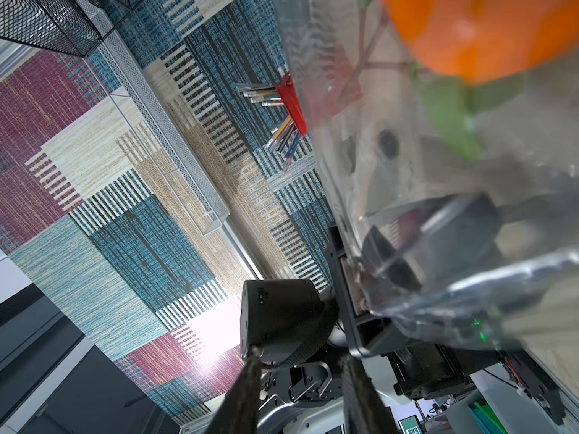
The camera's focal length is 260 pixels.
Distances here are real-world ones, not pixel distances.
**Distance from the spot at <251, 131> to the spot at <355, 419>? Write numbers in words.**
Five hundred seventy-nine millimetres.

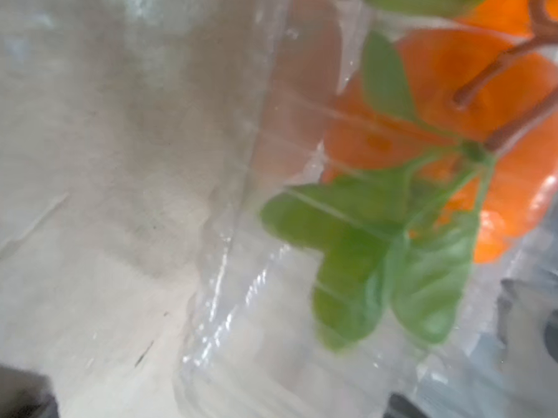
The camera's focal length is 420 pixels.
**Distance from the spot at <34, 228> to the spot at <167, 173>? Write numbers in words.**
Thirty-two millimetres.

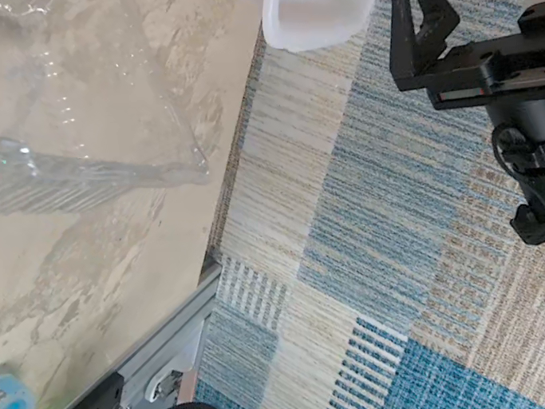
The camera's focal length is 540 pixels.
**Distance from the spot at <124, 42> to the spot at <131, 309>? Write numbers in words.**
Two hundred fifty-seven millimetres.

